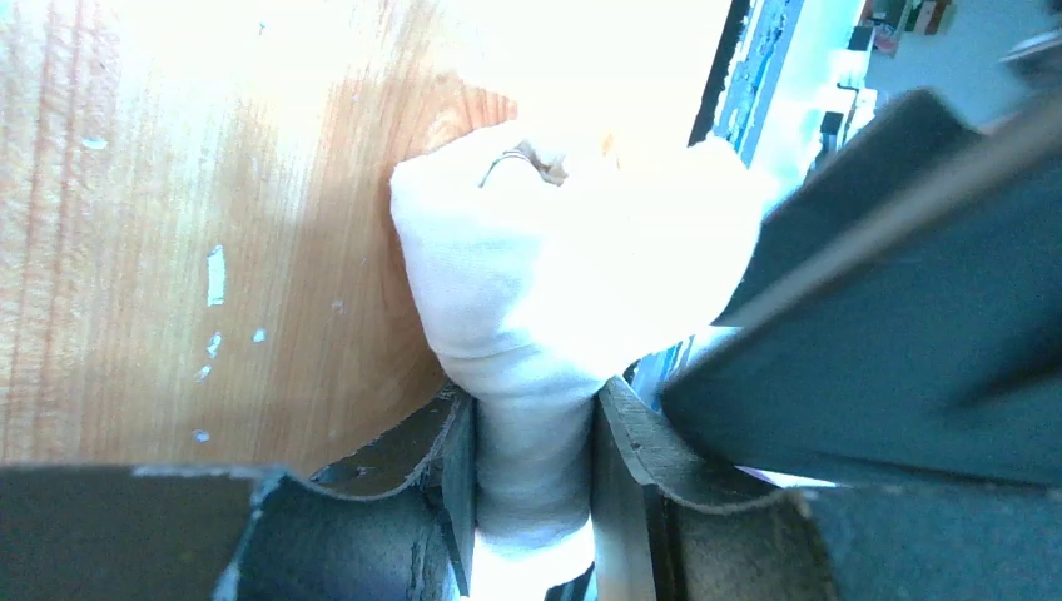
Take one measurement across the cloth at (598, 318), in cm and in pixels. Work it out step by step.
Real span: about 6.6 cm
Opposite edges: (441, 363), (739, 279)
Apparent span = sqrt((739 - 441)^2 + (363 - 279)^2) = 310 px
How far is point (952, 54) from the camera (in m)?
3.139
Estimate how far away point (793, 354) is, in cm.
6.9
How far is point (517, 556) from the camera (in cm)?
12.1
